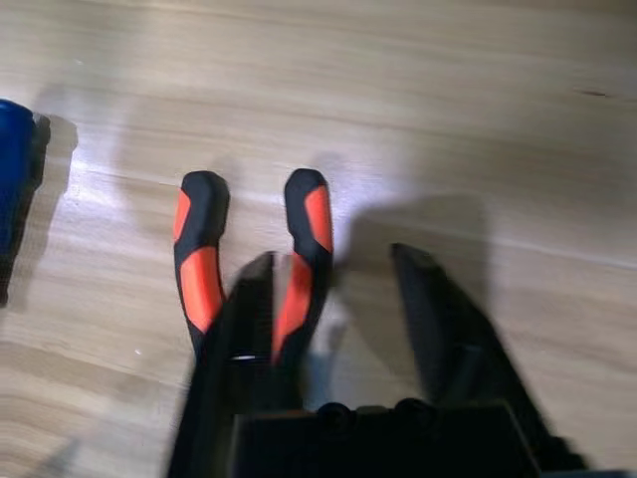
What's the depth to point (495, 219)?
about 143 mm
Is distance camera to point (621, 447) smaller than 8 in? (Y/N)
Y
